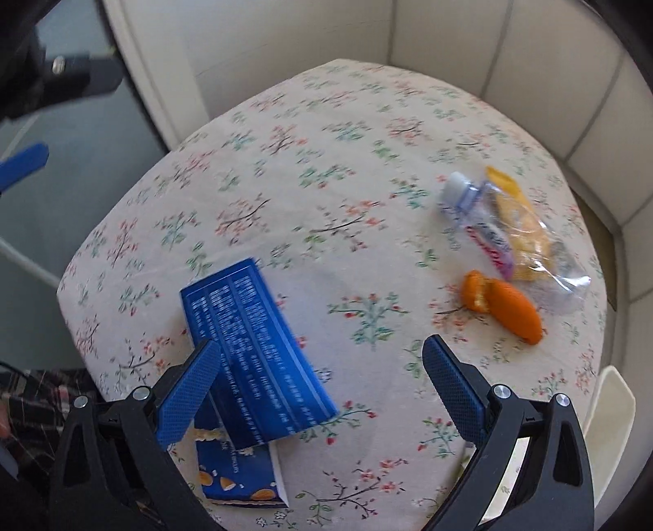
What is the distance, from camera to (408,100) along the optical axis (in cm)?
28.8

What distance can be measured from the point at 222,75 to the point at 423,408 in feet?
1.968

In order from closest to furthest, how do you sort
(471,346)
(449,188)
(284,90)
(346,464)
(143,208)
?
(346,464), (471,346), (449,188), (143,208), (284,90)

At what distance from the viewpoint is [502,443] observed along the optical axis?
40mm

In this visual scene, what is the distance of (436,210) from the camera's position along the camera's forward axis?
22.0 centimetres

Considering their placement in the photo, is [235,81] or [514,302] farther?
[235,81]

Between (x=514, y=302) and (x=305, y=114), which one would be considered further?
(x=305, y=114)

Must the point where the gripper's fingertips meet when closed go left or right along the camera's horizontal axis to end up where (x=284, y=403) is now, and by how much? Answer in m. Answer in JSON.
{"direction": "left", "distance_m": 0.019}

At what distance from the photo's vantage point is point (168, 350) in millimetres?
174

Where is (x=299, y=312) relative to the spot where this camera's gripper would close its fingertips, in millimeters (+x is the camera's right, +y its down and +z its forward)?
(-18, -5, 57)

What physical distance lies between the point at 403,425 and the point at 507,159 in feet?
1.118

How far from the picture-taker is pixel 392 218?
21.7 cm

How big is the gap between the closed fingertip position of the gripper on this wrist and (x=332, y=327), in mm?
52

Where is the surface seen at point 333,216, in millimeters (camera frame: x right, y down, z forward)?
(10, -47, 218)

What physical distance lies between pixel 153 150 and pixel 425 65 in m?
0.970

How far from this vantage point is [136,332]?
0.179 metres

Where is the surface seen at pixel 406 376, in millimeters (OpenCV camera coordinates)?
(61, 77, 164)

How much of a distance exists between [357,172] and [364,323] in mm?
150

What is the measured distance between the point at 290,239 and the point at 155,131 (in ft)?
0.915

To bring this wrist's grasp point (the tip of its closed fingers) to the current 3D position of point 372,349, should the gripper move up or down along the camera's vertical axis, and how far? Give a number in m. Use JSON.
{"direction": "down", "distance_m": 0.020}

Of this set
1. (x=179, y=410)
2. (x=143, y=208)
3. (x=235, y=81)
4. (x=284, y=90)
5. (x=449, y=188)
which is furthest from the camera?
(x=235, y=81)

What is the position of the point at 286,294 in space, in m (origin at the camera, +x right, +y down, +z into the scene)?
(-0.027, 0.019, 0.192)

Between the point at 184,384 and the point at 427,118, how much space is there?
367 millimetres

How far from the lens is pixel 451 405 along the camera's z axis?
7.6 cm

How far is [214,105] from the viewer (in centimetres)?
40.2

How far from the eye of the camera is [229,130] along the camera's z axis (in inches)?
10.90

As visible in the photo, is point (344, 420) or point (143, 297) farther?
point (143, 297)
